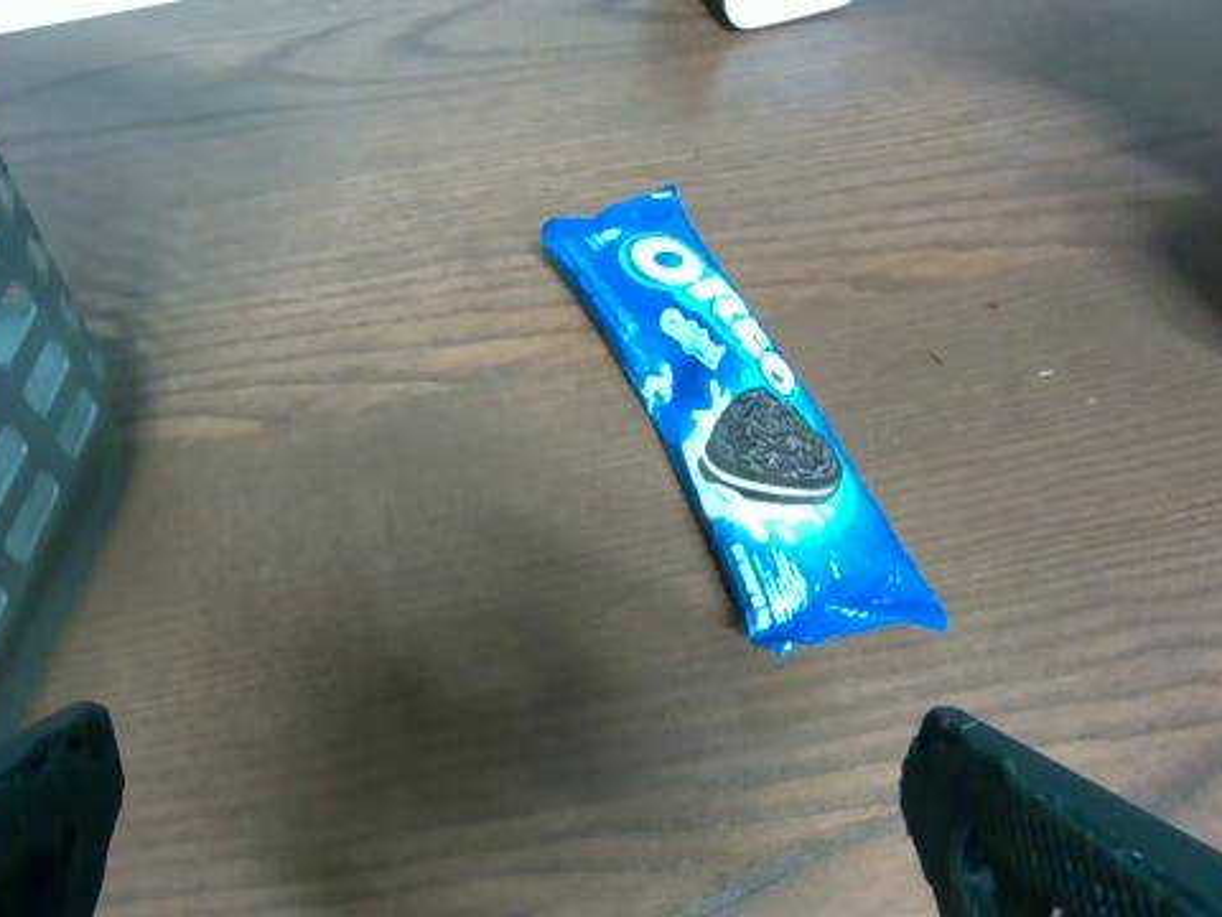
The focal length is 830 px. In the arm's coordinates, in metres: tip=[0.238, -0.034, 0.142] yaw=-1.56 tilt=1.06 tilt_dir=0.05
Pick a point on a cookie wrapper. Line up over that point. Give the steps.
Cookie wrapper: pixel (823, 576)
Where the gripper would land: (538, 910)
Offset right in the image ≈ 0.085 m
Offset up in the image ≈ 0.084 m
Image right, in the arm's axes = (cos(yaw), sin(yaw)) = (cos(-1.56), sin(-1.56)) = (0.011, -1.000)
Image up, in the arm's axes = (-sin(yaw), cos(yaw)) = (1.000, 0.011)
Move = offset right × image right + offset up × image up = 0.085 × (0.011, -1.000) + 0.084 × (1.000, 0.011) = (0.085, -0.084) m
Target = tip + move = (0.238, -0.034) + (0.085, -0.084) = (0.323, -0.118) m
Distance to move = √(0.085² + (-0.084)²) = 0.120 m
Lined up before moving (within 0.02 m)? 0.120 ≥ 0.02, so no
